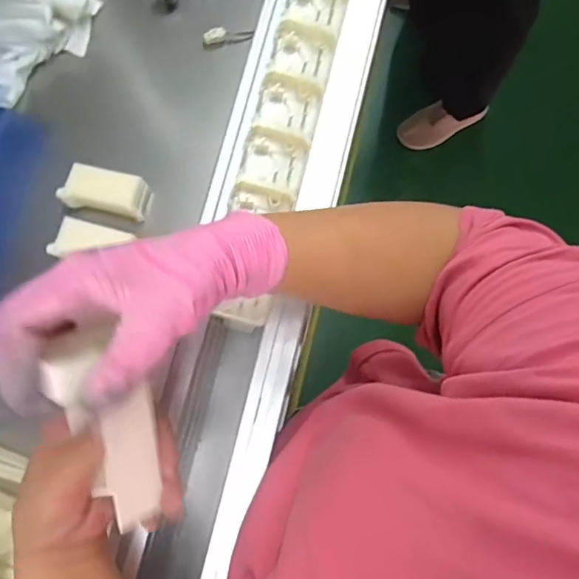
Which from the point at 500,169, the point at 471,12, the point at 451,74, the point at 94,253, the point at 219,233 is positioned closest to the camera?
the point at 94,253

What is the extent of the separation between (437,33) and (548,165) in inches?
19.06

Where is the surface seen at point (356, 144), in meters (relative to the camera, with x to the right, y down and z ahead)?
(0.184, -0.400, 1.410)

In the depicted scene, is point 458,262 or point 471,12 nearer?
point 458,262

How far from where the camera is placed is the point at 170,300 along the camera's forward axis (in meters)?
0.24

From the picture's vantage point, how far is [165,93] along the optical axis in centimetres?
80.4

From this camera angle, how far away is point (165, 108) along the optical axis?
81.6 cm

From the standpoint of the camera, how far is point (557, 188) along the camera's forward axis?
1.42m

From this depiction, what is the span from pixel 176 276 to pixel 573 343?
7.03 inches

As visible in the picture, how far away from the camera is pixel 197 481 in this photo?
504 mm

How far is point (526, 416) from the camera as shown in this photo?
0.20m

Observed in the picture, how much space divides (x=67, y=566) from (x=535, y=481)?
10.44 inches

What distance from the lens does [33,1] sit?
55.3 centimetres

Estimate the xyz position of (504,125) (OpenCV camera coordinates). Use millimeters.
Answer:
(579, -441, 1379)

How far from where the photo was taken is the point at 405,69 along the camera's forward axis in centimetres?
135.5

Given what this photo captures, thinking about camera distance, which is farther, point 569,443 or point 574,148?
point 574,148

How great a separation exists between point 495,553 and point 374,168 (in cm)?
132.6

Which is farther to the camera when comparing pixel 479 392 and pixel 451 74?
pixel 451 74

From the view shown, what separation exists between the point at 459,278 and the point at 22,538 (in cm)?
29.6

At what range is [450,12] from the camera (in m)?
1.18

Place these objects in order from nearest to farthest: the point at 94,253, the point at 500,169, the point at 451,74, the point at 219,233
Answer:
1. the point at 94,253
2. the point at 219,233
3. the point at 451,74
4. the point at 500,169

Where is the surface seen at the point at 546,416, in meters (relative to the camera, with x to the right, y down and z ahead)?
(0.095, 0.047, 0.190)

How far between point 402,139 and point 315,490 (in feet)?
4.16
